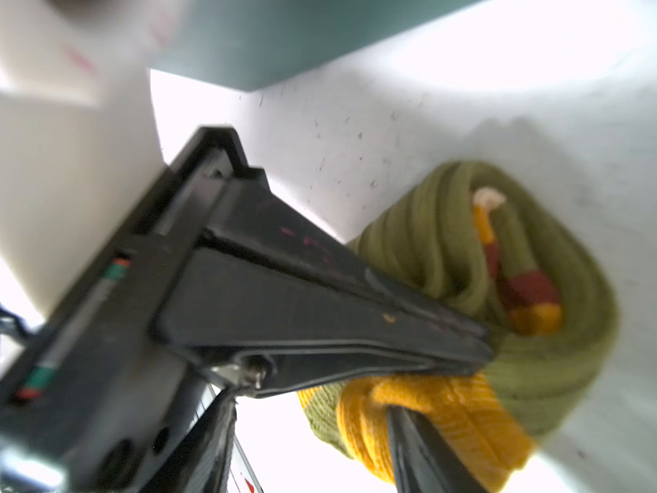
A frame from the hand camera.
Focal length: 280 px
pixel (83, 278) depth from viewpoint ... 2.3 inches
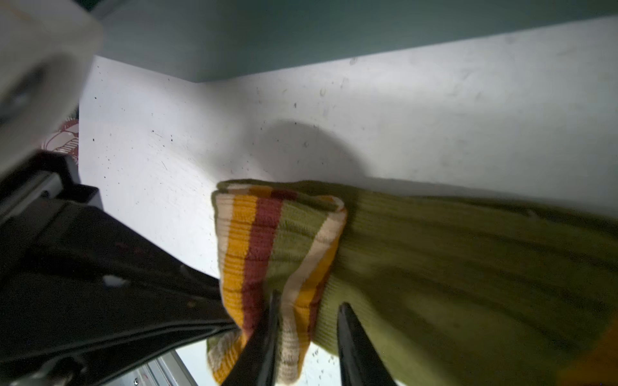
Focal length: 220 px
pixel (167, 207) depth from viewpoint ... 9.0 inches
